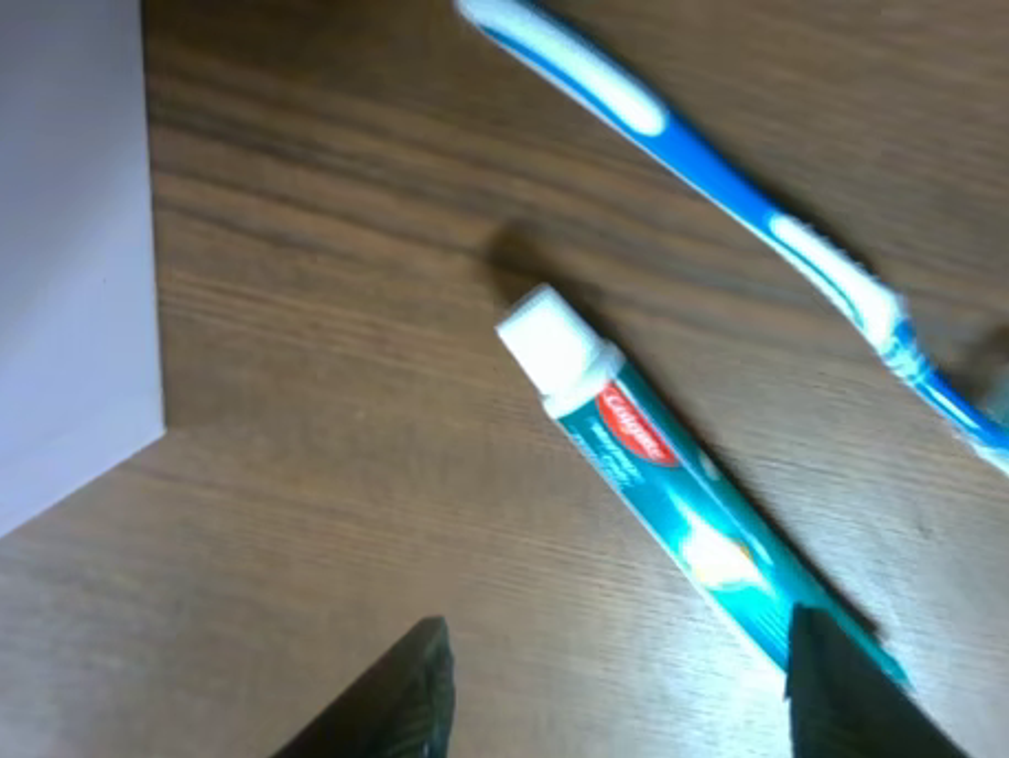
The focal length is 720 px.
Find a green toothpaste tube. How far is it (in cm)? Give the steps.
Position in the image: (743, 569)
Edges: (658, 541), (727, 479)
Span in the image = sqrt((727 - 658)**2 + (541 - 479)**2) = 93 px
Physical span ~ 2.2 cm
Depth = focal length * physical span / span in the image = 720 * 2.2 / 93 = 17.0 cm
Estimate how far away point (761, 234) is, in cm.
16.0
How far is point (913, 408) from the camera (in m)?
0.180
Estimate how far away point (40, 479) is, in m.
0.138
